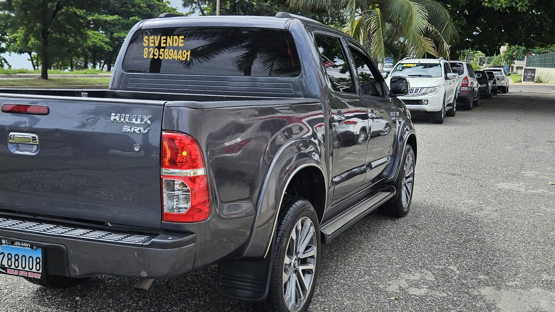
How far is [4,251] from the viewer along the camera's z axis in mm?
3160

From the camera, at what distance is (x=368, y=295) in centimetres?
437

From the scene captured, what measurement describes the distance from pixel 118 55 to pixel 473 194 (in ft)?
16.0

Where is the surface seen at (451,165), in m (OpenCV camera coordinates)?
(2.82, 0.16, 10.14)

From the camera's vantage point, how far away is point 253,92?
4.38m

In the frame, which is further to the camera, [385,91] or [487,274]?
[385,91]

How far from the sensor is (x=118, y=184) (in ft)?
9.73

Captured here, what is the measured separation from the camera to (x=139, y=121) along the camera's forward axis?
289cm

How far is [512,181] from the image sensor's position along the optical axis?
8799 mm

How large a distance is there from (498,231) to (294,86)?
2968 millimetres

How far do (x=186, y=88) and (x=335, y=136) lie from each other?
1119mm

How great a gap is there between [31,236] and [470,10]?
79.7ft

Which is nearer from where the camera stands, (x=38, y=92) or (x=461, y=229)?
(x=38, y=92)

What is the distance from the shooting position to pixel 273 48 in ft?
14.5

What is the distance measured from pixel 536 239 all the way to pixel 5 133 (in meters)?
4.74

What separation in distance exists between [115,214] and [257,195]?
29.2 inches

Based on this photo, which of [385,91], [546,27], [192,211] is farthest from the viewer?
[546,27]

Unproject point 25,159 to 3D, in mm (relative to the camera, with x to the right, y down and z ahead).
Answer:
(-1238, 15, 3125)

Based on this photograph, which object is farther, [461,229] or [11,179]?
[461,229]

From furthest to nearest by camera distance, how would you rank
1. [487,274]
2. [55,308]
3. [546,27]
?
[546,27] → [487,274] → [55,308]

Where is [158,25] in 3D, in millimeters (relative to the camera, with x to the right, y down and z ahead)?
(-869, -956, 4660)

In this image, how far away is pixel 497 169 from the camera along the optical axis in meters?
9.77

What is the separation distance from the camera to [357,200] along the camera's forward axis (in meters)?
5.42
